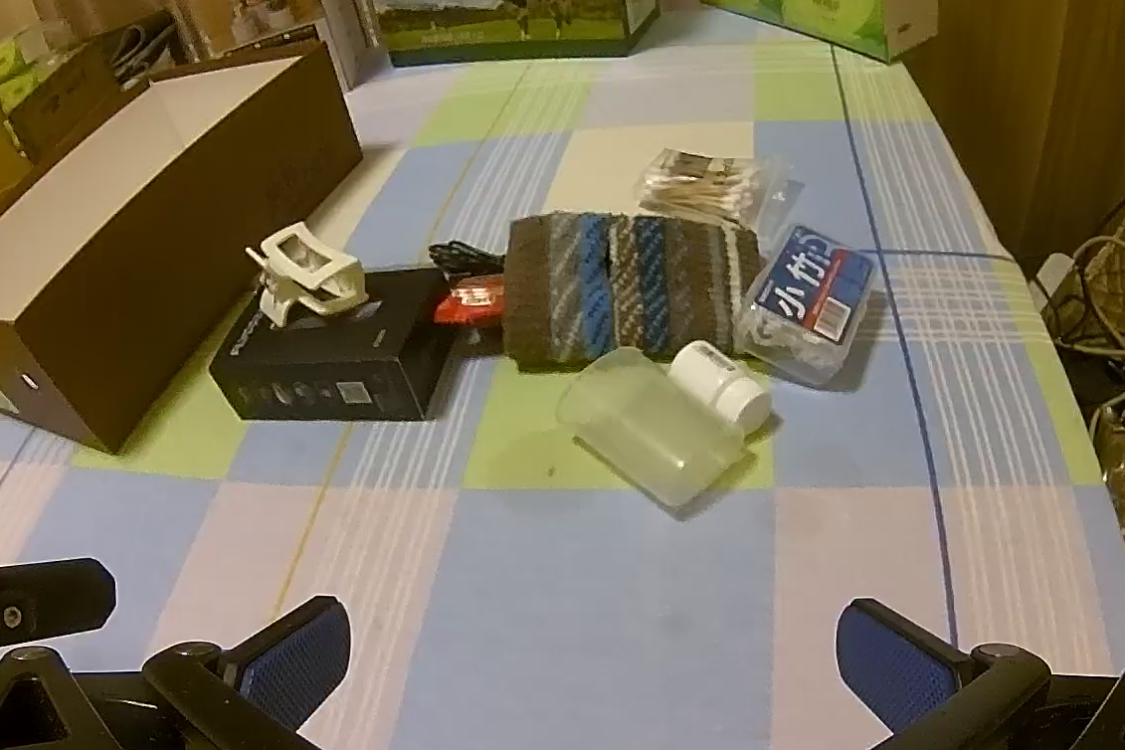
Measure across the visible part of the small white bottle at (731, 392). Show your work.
Real span ≈ 5.3 cm
Edges: (680, 351), (766, 420)
Apparent span = sqrt((766 - 680)^2 + (420 - 351)^2) = 110 px
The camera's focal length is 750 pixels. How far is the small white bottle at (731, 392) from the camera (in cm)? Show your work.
Depth = focal length * real span / apparent span = 750 * 5.3 / 110 = 36.1 cm
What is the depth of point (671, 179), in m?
0.46
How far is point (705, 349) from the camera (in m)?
0.35
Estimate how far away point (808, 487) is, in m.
0.32
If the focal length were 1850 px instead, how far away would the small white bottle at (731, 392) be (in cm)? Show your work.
Depth = focal length * real span / apparent span = 1850 * 5.3 / 110 = 89.1 cm
